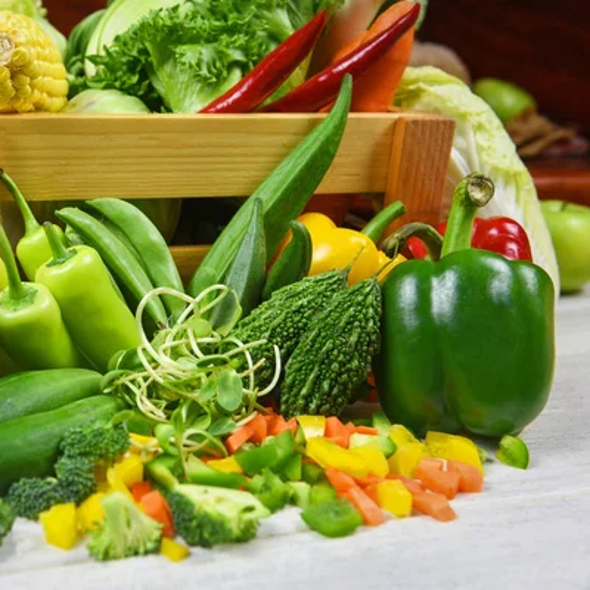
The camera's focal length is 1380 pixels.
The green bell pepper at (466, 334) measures 82 millimeters across.
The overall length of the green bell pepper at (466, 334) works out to 125 millimeters.
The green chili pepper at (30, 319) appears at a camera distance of 679 millimeters.
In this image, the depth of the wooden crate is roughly 760 millimeters.
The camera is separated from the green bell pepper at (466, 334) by 666 millimeters.
